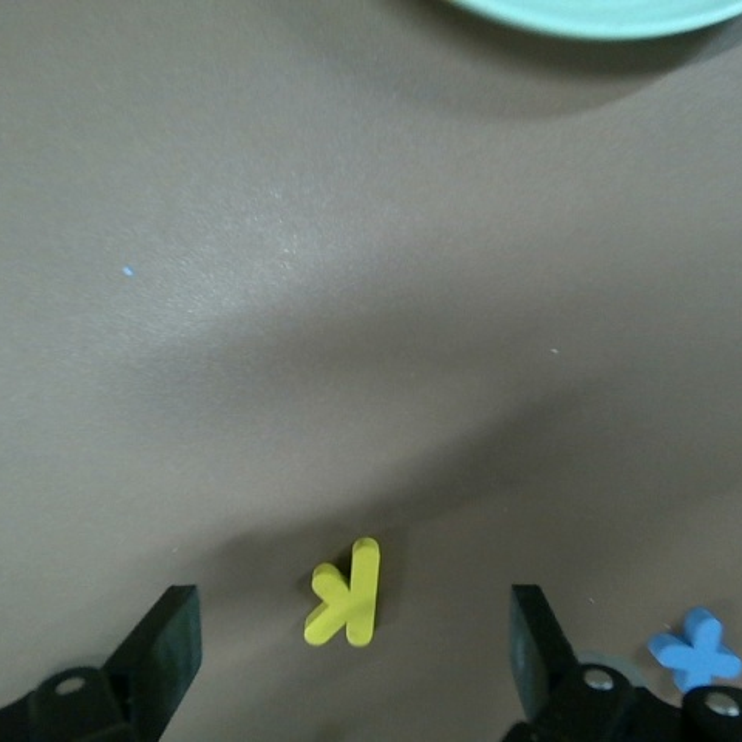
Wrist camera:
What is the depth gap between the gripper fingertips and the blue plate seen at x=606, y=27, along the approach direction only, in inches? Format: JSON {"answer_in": 0.9}
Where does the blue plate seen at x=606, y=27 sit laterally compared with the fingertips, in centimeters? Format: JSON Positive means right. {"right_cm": 7.3}
